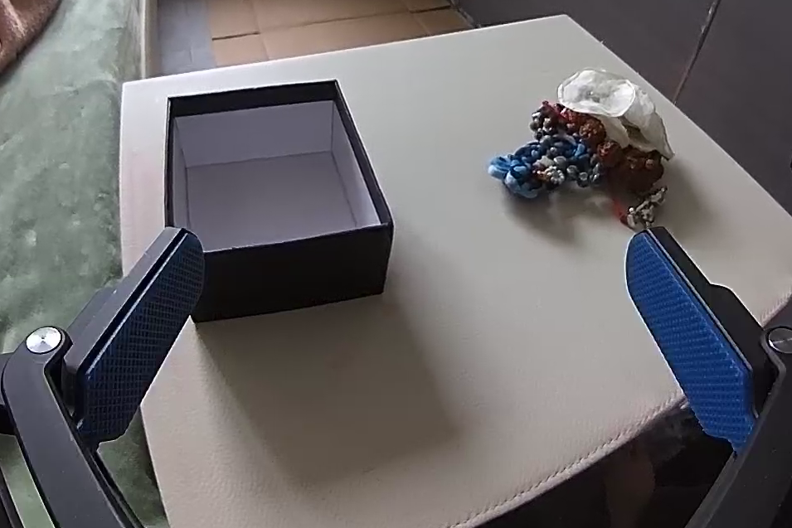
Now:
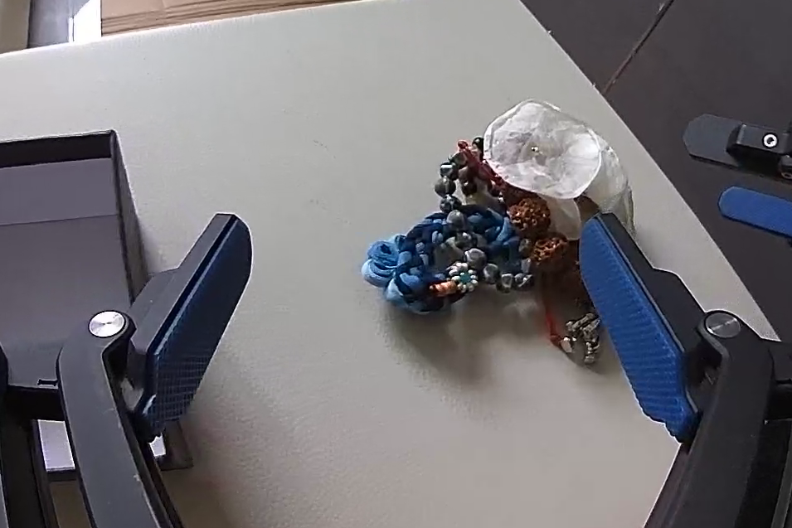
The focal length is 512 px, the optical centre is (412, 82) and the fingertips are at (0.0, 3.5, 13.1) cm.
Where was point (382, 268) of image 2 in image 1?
[501, 167]
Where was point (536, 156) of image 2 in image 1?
[592, 97]
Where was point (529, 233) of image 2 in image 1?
[593, 140]
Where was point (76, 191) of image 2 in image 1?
[297, 131]
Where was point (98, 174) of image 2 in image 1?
[319, 114]
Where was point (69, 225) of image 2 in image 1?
[285, 162]
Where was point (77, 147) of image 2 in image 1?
[308, 92]
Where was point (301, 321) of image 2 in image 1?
[449, 205]
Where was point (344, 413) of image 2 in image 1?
[483, 258]
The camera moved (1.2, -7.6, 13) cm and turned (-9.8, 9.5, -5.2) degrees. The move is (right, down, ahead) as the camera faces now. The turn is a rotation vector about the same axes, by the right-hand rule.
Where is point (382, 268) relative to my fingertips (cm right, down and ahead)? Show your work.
In image 1: (501, 167)
Lens distortion: small
With the camera's turn undone = (501, 167) rotated by (9.8, -9.5, 5.2) degrees = (411, 82)
Disparity in y = 82 - 268 = -186 px
Pixels from centre = 82 - 82 = 0 px
Depth = (focal length · move down - pixels from centre · move ahead) / disparity = (512 · (-7.6) - 0 · 13) / (-186) = (-3891.2 - 0) / (-186) = -3891.2 / (-186) = 20.9 cm
Right of the camera ≈ -1.3 cm
Down from the camera ≈ 7.9 cm
From the fingertips = (right, down, depth) - fingertips = (-1.3, 7.9, 20.9) - (0.0, 3.5, 13.1) = (-1.3, 4.4, 7.8) cm
Between the fingers? no
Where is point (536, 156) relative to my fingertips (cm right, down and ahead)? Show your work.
In image 1: (592, 97)
Lens distortion: small
With the camera's turn undone = (592, 97) rotated by (9.8, -9.5, 5.2) degrees = (504, 22)
Disparity in y = 22 - 156 = -134 px
Pixels from centre = 22 - 82 = -60 px
Depth = (focal length · move down - pixels from centre · move ahead) / disparity = (512 · (-7.6) - (-60) · 13) / (-134) = (-3891.2 - (-780)) / (-134) = -3111.2 / (-134) = 23.2 cm
Right of the camera ≈ 5.8 cm
Down from the camera ≈ 3.4 cm
From the fingertips = (right, down, depth) - fingertips = (5.8, 3.4, 23.2) - (0.0, 3.5, 13.1) = (5.8, -0.1, 10.1) cm
Between the fingers? no
